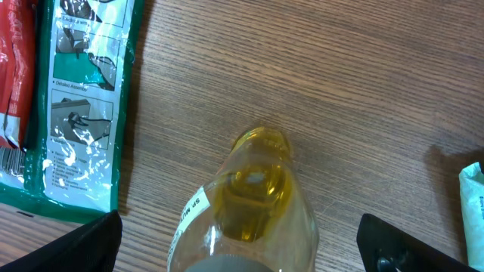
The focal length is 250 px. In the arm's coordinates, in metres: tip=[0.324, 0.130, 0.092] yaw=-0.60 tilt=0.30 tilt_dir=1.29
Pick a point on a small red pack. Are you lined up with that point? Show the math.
Small red pack: pixel (12, 41)
Spot straight below the gripper: (252, 160)
Offset right in the picture ≈ -0.179 m
Offset up in the picture ≈ 0.091 m
Picture right, in the arm's axes = (cos(yaw), sin(yaw)) = (cos(-0.60), sin(-0.60)) = (0.825, -0.565)
Picture up, in the arm's axes = (-sin(yaw), cos(yaw)) = (0.565, 0.825)
Move = offset right × picture right + offset up × picture up = -0.179 × (0.825, -0.565) + 0.091 × (0.565, 0.825) = (-0.096, 0.176) m
Goal = tip + move = (0.324, 0.130) + (-0.096, 0.176) = (0.228, 0.306) m
Length of the move = √((-0.096)² + 0.176²) = 0.200 m
Lined up (within 0.02 m)? 0.200 ≥ 0.02, so no
